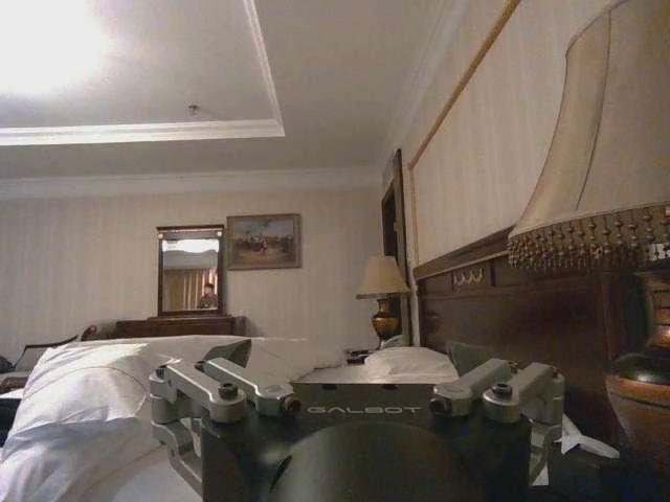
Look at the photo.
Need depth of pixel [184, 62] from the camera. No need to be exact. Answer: 2.7 meters
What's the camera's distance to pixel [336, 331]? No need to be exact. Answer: 4.3 meters
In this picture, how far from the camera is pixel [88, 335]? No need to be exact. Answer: 3.6 meters
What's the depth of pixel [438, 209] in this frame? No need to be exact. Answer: 2.3 meters
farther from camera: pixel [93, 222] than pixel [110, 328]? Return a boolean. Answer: true
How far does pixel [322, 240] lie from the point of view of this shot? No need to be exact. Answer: 4.4 meters
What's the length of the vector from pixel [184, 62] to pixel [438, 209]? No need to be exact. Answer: 1.9 meters
